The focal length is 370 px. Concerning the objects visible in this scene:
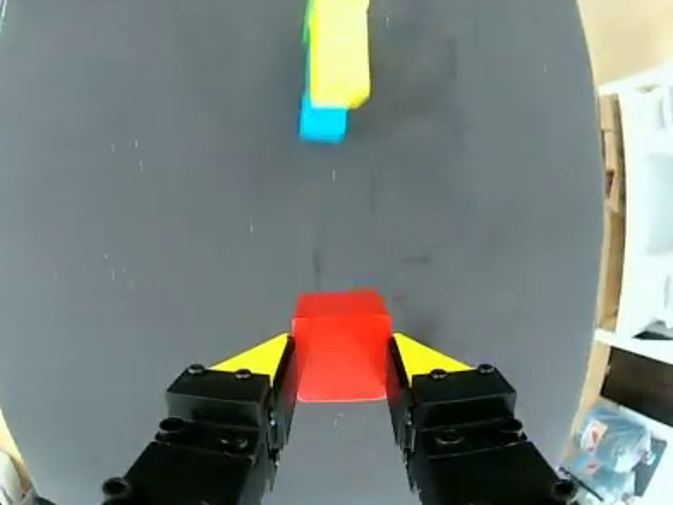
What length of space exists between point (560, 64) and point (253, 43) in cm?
32.8

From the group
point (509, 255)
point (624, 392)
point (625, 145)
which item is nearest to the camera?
point (509, 255)

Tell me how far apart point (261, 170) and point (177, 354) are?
163 millimetres

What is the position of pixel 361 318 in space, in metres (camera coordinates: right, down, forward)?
(0.007, 0.020, 0.109)

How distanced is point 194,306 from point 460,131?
0.267 m

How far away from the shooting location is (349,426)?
0.304m

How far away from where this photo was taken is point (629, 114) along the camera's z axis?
1056 millimetres

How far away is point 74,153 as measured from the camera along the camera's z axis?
233 millimetres

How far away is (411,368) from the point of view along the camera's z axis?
3.51 inches

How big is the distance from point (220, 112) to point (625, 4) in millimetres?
2242

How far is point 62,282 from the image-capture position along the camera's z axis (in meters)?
0.243

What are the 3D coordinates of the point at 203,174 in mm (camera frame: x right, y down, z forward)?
(-101, -57, 257)

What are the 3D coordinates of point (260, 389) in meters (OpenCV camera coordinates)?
(-0.018, 0.032, 0.079)

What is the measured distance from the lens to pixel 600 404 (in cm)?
132.8

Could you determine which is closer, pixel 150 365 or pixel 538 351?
pixel 150 365

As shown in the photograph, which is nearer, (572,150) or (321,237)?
(321,237)

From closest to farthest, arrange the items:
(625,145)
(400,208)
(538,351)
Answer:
1. (400,208)
2. (538,351)
3. (625,145)

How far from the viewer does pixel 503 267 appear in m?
0.317

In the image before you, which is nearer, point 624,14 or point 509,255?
point 509,255

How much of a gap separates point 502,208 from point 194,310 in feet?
0.918

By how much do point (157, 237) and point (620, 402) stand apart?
1.925 m

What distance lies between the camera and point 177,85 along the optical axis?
0.799 ft

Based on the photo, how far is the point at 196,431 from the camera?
69 millimetres
